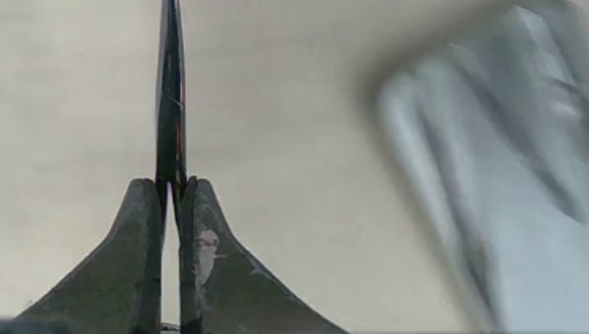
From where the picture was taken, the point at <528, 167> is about 12.5 inches away.
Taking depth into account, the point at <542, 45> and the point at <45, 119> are 8.4 inches apart.
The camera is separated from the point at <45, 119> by 10.5 inches.
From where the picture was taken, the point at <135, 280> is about 3.5 inches away.
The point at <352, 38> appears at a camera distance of 11.4 inches.
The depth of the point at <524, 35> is 12.1 inches.
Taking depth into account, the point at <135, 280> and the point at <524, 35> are 10.2 inches apart.
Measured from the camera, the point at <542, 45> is 12.2 inches away.
